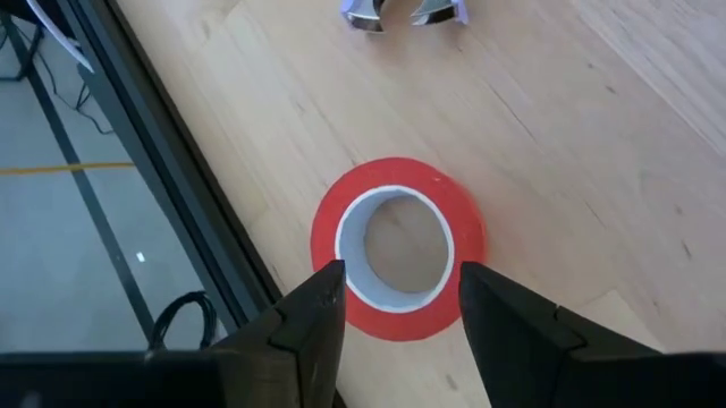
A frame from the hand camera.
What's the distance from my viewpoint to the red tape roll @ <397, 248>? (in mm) Approximately 144 millimetres.
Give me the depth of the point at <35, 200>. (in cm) Approximately 166.1 centimetres.
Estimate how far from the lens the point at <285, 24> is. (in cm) Approximately 16.7 centimetres.
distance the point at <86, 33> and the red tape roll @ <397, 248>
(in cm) Approximately 20.6 centimetres.
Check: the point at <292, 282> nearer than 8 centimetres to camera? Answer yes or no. No.
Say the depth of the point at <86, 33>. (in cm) Approximately 19.8 centimetres.
